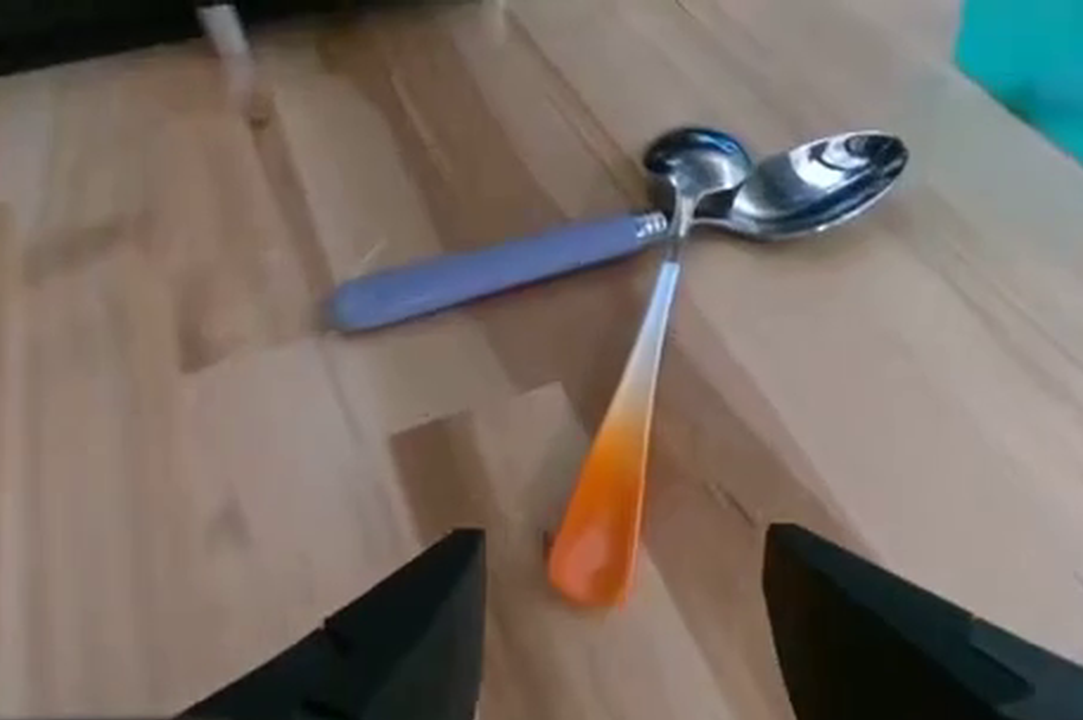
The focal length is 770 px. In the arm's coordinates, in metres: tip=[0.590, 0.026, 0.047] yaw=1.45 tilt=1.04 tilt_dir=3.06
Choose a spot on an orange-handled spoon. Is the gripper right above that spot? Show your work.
Orange-handled spoon: pixel (619, 451)
Spot straight below the gripper: (627, 683)
Offset right in the image ≈ 0.001 m
Offset up in the image ≈ 0.049 m
Image right, in the arm's axes = (cos(yaw), sin(yaw)) = (cos(1.45), sin(1.45)) = (0.121, 0.993)
Image up, in the arm's axes = (-sin(yaw), cos(yaw)) = (-0.993, 0.121)
Move = offset right × image right + offset up × image up = 0.001 × (0.121, 0.993) + 0.049 × (-0.993, 0.121) = (-0.049, 0.007) m
Target = tip + move = (0.590, 0.026) + (-0.049, 0.007) = (0.541, 0.033) m
Length of the move = √((-0.049)² + 0.007²) = 0.049 m
Lined up (within 0.02 m)? 0.049 ≥ 0.02, so no
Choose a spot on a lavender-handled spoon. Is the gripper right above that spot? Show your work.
Lavender-handled spoon: pixel (496, 266)
Spot straight below the gripper: (627, 683)
Offset right in the image ≈ -0.030 m
Offset up in the image ≈ 0.111 m
Image right, in the arm's axes = (cos(yaw), sin(yaw)) = (cos(1.45), sin(1.45)) = (0.121, 0.993)
Image up, in the arm's axes = (-sin(yaw), cos(yaw)) = (-0.993, 0.121)
Move = offset right × image right + offset up × image up = -0.030 × (0.121, 0.993) + 0.111 × (-0.993, 0.121) = (-0.114, -0.016) m
Target = tip + move = (0.590, 0.026) + (-0.114, -0.016) = (0.476, 0.010) m
Length of the move = √((-0.114)² + (-0.016)²) = 0.115 m
Lined up (within 0.02 m)? 0.115 ≥ 0.02, so no
